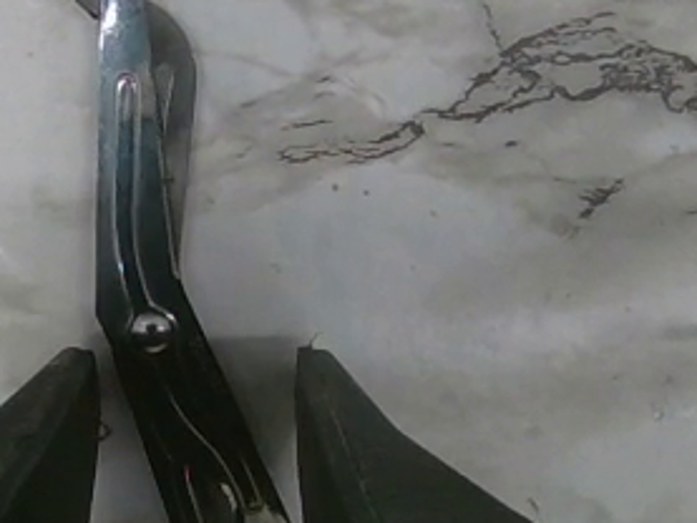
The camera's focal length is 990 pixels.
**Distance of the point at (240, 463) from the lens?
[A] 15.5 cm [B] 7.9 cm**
[A] 15.5 cm

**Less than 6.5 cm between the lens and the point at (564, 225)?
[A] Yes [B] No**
[B] No

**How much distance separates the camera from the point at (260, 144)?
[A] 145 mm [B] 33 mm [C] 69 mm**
[A] 145 mm

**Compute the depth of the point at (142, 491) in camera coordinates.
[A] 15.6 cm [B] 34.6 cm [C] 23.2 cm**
[A] 15.6 cm

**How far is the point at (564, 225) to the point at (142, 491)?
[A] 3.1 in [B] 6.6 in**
[A] 3.1 in

